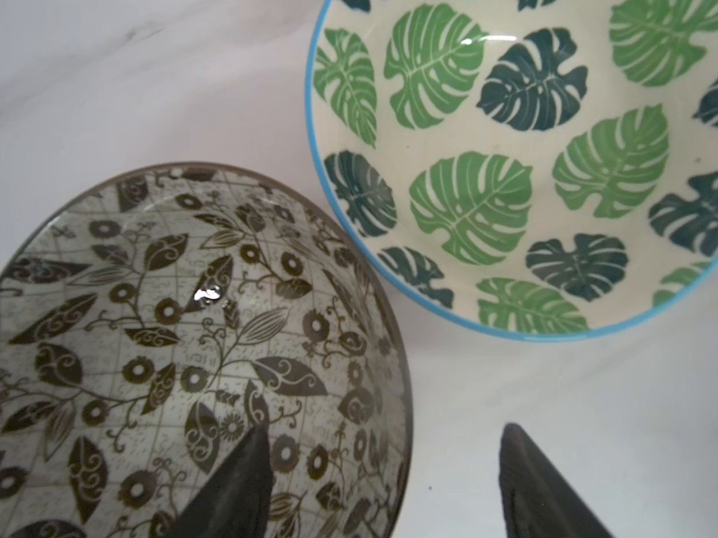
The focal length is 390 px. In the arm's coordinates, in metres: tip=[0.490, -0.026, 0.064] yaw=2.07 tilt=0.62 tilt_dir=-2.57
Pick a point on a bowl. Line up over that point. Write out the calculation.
Bowl: pixel (187, 313)
Going straight down, the gripper lands at: (387, 447)
Gap right in the image ~ -0.074 m
Gap up in the image ~ 0.029 m
Image right, in the arm's axes = (cos(yaw), sin(yaw)) = (cos(2.07), sin(2.07)) = (-0.479, 0.878)
Image up, in the arm's axes = (-sin(yaw), cos(yaw)) = (-0.878, -0.479)
Move = gap right * image right + gap up * image up = -0.074 * (-0.479, 0.878) + 0.029 * (-0.878, -0.479) = (0.010, -0.079) m
Goal = tip + move = (0.490, -0.026) + (0.010, -0.079) = (0.500, -0.105) m
Distance to move = sqrt(0.010**2 + (-0.079)**2) = 0.080 m
Lined up already (within 0.02 m)? 0.080 >= 0.02, so no
